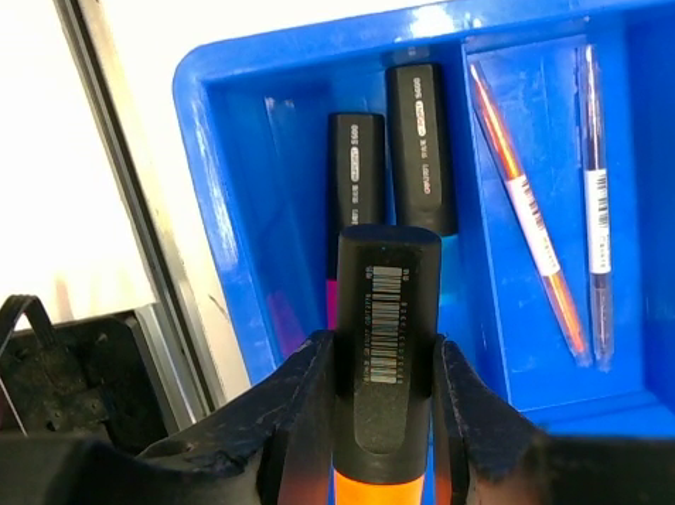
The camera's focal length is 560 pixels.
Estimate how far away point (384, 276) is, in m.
0.131
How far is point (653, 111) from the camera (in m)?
0.229
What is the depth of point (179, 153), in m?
0.250
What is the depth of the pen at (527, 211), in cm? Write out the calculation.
Actual size ≈ 15.1 cm
Endpoints: (470, 66), (587, 364)
Apparent size = √((587 − 470)² + (364 − 66)²) = 320 px
Depth = focal length × actual size ÷ apparent size = 560 × 15.1 ÷ 320 = 26.4 cm
